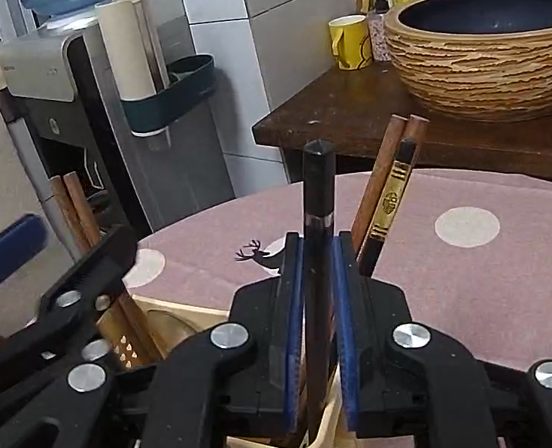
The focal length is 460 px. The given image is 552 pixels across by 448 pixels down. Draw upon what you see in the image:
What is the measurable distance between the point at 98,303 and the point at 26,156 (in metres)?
0.975

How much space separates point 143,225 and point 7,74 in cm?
42.8

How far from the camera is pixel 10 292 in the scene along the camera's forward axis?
3.206 ft

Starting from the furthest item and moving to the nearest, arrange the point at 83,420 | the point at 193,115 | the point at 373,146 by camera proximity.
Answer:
the point at 193,115 → the point at 373,146 → the point at 83,420

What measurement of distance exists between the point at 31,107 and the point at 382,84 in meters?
0.713

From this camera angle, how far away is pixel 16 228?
182 millimetres

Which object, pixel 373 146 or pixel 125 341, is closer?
pixel 125 341

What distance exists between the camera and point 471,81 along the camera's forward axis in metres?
0.565

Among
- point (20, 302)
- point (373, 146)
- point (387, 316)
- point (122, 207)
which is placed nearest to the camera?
point (387, 316)

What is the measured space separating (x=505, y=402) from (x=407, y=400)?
0.057ft

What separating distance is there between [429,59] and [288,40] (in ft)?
1.152

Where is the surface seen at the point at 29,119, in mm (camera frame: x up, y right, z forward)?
(199, -538, 884)

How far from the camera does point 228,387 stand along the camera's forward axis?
0.077 m

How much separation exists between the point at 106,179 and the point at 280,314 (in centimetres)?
78.5

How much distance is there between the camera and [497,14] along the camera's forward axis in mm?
744

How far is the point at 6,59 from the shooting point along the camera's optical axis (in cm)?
79.3

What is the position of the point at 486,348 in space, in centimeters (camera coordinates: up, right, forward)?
(-10.8, 16.6, 34.1)

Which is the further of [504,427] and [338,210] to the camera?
[338,210]

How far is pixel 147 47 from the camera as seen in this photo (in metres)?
0.669

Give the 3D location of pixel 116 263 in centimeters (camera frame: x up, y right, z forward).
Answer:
(-1.6, -5.7, 15.9)

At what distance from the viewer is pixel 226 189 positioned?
3.471 feet

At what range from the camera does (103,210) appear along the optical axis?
1009 mm

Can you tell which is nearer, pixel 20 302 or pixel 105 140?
pixel 105 140
